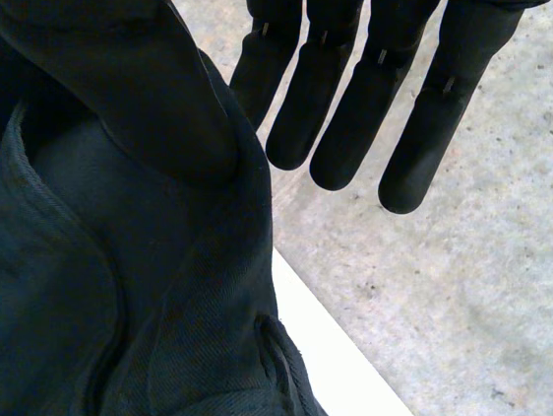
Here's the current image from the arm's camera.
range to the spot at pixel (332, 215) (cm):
60.5
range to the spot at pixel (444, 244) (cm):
53.4
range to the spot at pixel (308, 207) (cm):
62.2
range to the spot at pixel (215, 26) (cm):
72.3
